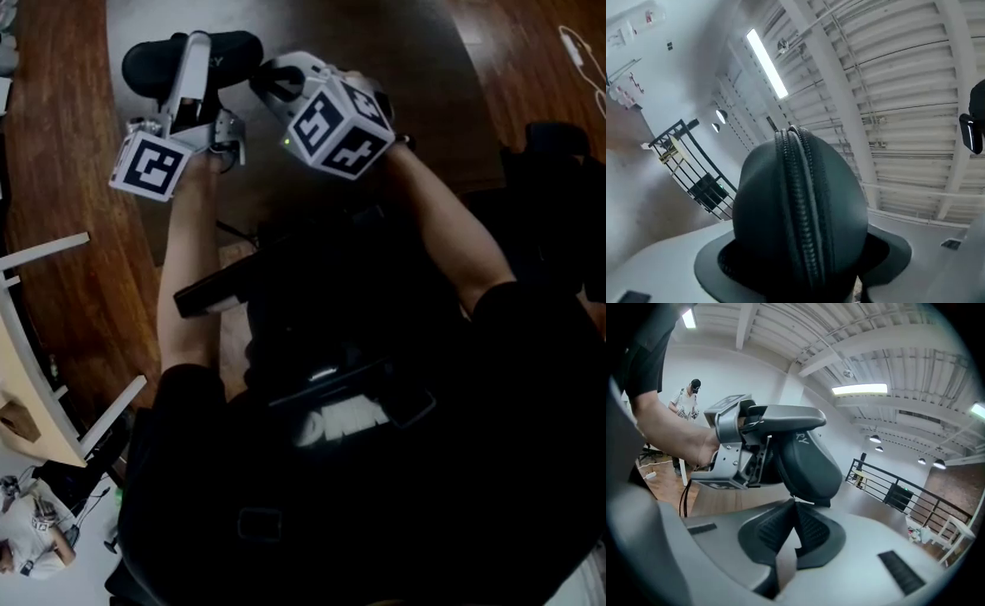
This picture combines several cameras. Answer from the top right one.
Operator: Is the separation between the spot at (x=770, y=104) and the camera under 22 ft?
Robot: yes
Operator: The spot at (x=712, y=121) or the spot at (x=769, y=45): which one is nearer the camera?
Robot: the spot at (x=769, y=45)
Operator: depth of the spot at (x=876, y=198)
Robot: roughly 8.7 ft
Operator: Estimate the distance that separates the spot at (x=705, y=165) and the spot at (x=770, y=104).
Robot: roughly 15.3 ft
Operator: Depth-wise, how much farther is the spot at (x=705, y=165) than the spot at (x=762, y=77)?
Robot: roughly 8.0 ft
